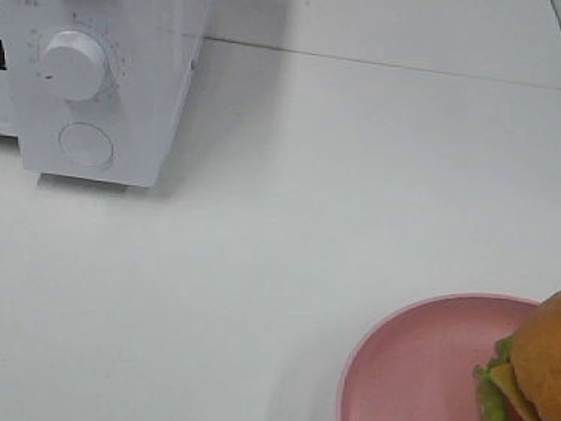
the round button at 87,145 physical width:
3 cm
